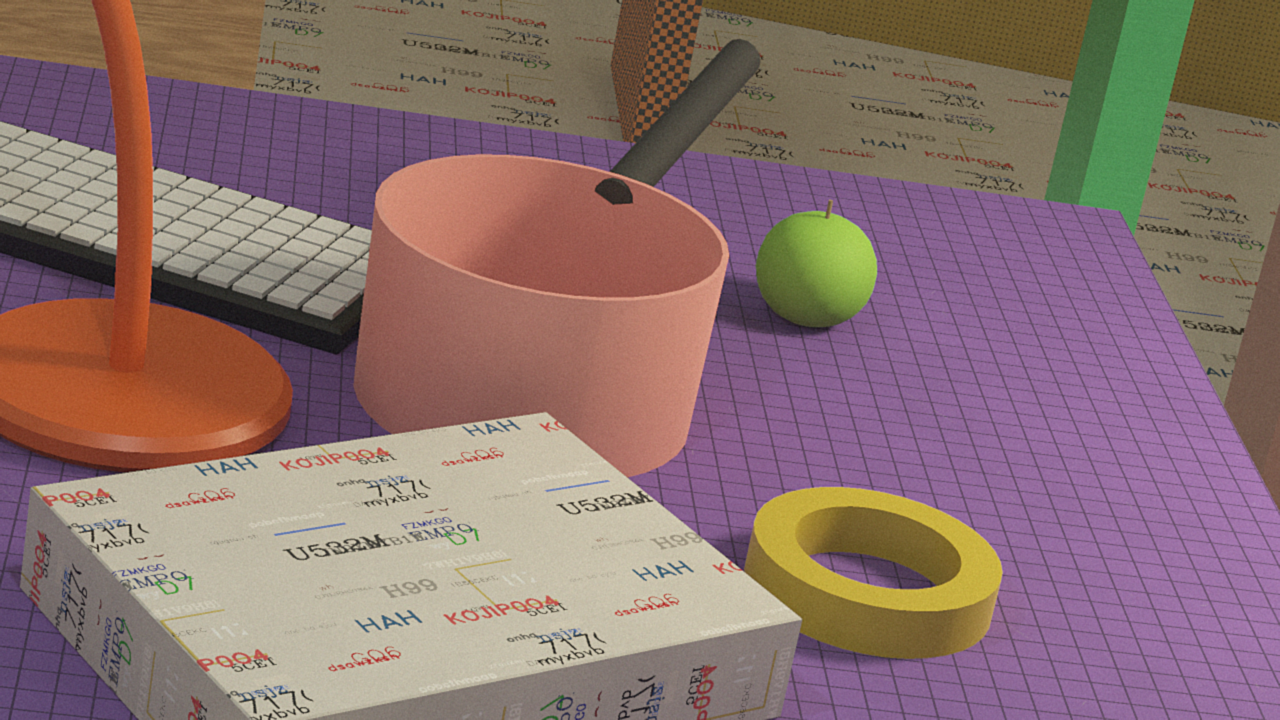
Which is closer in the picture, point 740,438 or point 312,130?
point 740,438

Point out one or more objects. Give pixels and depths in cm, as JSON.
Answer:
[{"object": "pot", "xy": [559, 243], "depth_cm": 160.8}]

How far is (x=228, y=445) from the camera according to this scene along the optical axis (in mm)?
1433

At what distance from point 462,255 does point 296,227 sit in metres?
0.11

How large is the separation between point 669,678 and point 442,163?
1.262 ft

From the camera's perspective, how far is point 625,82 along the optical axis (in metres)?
4.12

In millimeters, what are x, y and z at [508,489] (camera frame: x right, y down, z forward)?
(-56, 55, 1364)

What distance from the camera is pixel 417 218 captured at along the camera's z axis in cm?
157.0

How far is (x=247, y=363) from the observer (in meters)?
1.50

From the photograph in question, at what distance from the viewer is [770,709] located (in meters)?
1.32

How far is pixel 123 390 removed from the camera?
1453 mm

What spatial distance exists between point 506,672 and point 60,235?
1.600 ft

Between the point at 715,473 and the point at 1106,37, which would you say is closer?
the point at 715,473

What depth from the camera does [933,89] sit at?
447.2 cm

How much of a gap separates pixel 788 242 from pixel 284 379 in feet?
1.02

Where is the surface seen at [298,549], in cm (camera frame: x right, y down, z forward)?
(-13.7, 7.6, 128.4)

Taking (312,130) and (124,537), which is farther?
(312,130)

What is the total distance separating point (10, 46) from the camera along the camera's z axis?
10.385 ft
